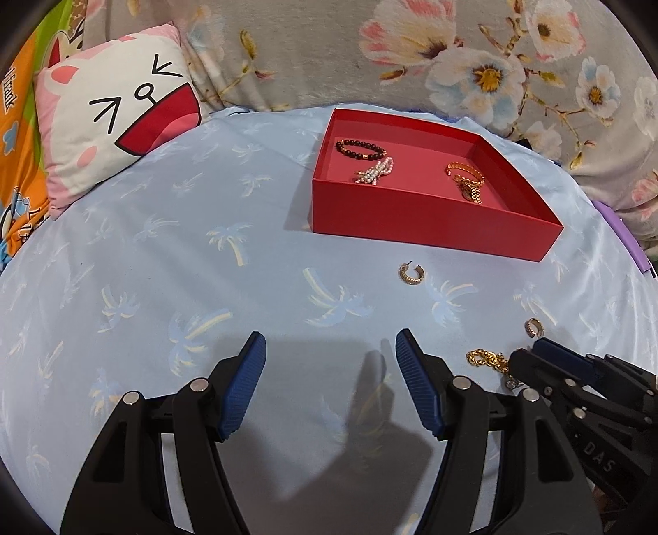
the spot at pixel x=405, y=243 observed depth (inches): 8
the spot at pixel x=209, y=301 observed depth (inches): 6
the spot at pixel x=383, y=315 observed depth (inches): 6
